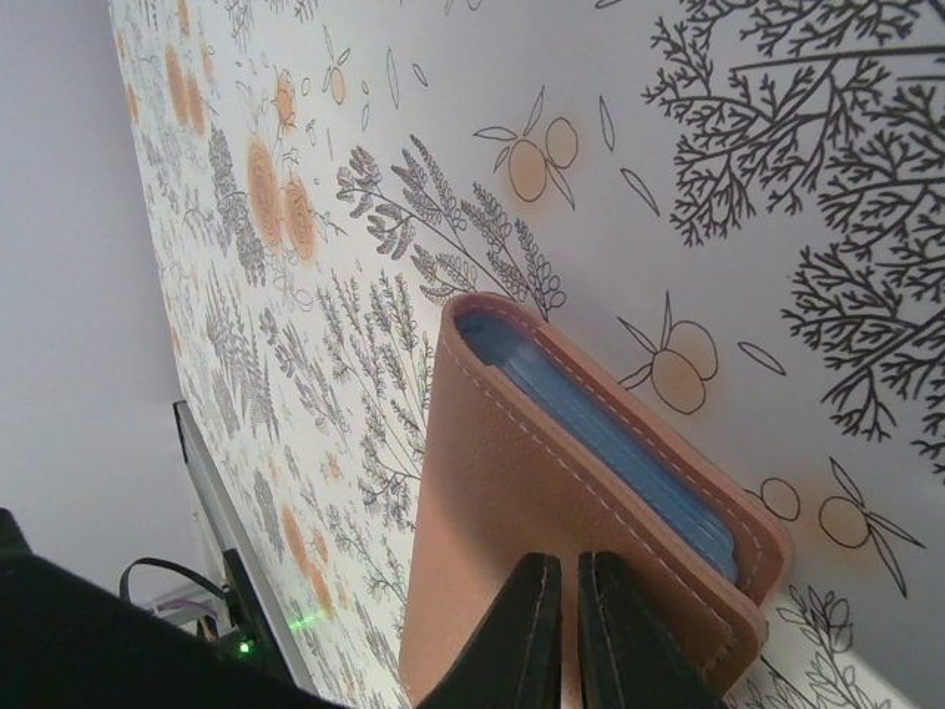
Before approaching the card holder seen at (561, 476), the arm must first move 0.3 cm left and 1.4 cm up.
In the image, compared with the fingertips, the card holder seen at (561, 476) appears higher.
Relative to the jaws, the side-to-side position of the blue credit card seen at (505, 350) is 1.4 cm left.
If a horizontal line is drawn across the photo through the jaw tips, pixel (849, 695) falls below it.
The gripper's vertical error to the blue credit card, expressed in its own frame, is 2.4 cm up.
